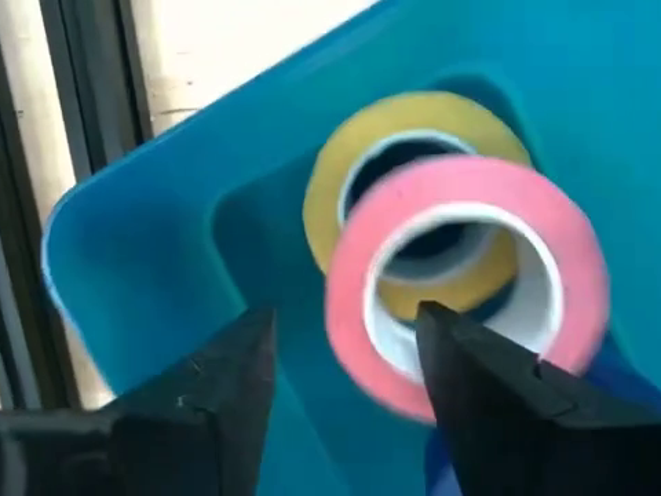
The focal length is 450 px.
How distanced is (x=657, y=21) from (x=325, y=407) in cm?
15.7

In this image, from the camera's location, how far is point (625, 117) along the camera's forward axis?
0.13 metres

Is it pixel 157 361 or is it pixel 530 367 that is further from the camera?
pixel 157 361

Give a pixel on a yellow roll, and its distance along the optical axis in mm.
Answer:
(416,131), 117 mm

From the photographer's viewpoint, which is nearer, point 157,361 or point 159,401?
point 159,401

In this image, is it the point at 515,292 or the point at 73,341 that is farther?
the point at 73,341

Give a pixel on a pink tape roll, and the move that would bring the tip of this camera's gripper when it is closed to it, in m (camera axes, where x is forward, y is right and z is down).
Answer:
(468, 276), offset (0.012, 0.033, -0.013)

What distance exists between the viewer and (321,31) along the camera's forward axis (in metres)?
0.14

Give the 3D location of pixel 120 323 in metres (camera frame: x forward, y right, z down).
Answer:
(0.119, -0.058, 0.021)

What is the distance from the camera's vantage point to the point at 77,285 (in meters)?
0.11

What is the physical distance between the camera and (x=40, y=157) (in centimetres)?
16.2

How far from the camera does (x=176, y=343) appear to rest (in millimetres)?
137

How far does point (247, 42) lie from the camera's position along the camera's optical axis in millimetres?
147

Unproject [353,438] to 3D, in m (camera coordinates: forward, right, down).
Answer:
(0.165, 0.008, 0.071)

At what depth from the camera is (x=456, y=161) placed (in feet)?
0.31

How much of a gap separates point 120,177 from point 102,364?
0.156 feet

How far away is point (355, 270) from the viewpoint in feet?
0.33

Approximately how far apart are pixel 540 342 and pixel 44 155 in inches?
6.88

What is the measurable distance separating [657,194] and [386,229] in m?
0.09
